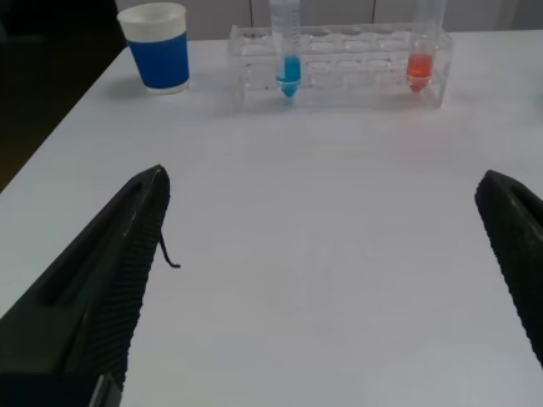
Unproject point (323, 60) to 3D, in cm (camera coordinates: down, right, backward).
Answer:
(-15.4, 5.7, -43.1)

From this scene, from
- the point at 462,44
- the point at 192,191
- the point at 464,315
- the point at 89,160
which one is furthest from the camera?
the point at 462,44

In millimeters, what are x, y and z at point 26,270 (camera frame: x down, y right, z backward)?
(49, -180, -303)

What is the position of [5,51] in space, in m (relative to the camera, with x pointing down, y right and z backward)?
(-1.078, -1.886, -2.884)

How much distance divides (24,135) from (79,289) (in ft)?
7.505

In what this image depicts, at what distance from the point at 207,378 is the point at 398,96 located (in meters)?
0.369

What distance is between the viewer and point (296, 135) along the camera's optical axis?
420 mm

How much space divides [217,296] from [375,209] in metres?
0.146

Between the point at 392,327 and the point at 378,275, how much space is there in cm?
4.1

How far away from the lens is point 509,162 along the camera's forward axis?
0.366m

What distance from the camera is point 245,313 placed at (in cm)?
26.5

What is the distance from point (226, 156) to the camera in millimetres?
397

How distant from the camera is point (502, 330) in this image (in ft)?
0.801

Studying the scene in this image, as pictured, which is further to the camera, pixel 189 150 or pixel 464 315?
pixel 189 150

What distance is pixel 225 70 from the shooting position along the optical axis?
1.812 feet

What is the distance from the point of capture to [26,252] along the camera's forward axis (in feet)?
1.036

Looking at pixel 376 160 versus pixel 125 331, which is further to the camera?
pixel 376 160

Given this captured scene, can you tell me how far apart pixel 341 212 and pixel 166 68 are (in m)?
0.293

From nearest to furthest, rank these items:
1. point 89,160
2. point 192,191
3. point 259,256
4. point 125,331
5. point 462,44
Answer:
point 125,331
point 259,256
point 192,191
point 89,160
point 462,44

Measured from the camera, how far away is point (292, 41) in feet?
1.380

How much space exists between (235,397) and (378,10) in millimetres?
1321

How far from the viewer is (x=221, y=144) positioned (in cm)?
41.5

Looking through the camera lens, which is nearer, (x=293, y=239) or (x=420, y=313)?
(x=420, y=313)
